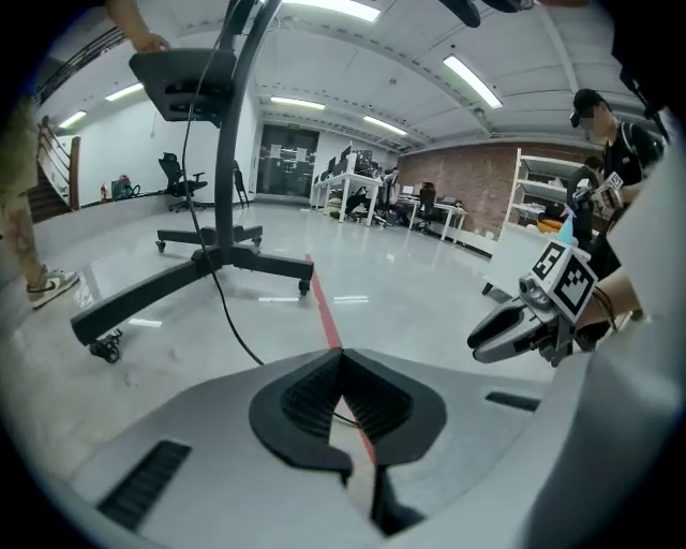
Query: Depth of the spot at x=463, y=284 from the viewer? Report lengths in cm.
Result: 88
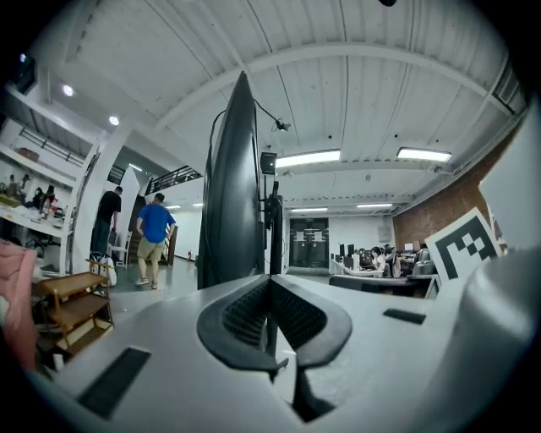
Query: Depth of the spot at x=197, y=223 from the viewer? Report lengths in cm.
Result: 486
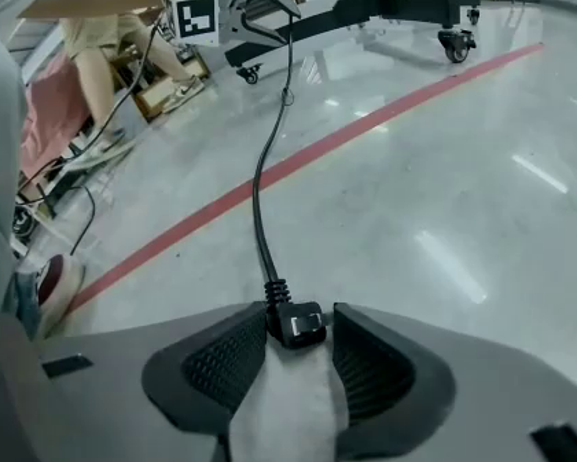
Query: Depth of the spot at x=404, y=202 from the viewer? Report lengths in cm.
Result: 14
